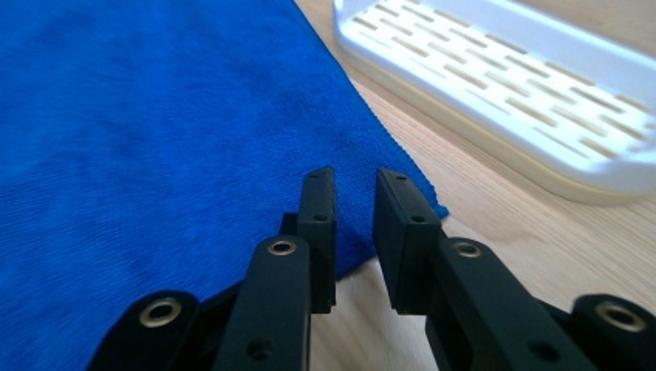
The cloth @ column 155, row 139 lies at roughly 159mm from the camera.
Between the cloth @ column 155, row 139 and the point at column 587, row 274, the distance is 185mm.
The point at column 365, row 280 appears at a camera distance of 123mm.
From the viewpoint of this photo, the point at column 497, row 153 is 142mm away.
